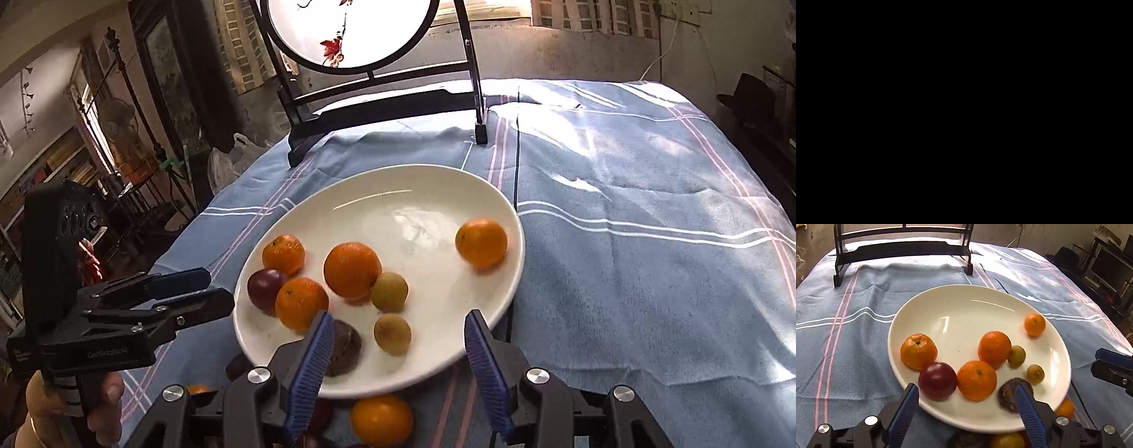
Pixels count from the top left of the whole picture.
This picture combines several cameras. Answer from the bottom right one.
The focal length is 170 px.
I'm about to grab the dark red plum at [938, 381]. How wide is it, in inches? Digits only.
1.6
Does the mandarin at [976, 380] measure wider than 4 inches across?
no
Which one's nearer, the mandarin at [976, 380] or the white plate at [957, 307]?
mandarin
